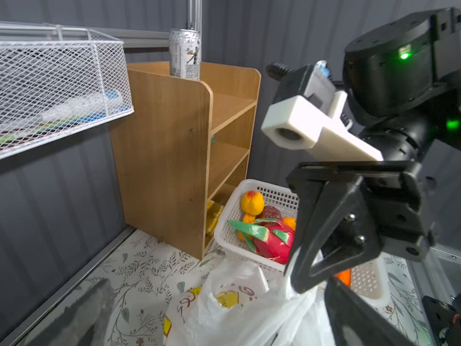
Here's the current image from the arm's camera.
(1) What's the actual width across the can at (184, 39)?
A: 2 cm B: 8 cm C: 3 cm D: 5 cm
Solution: D
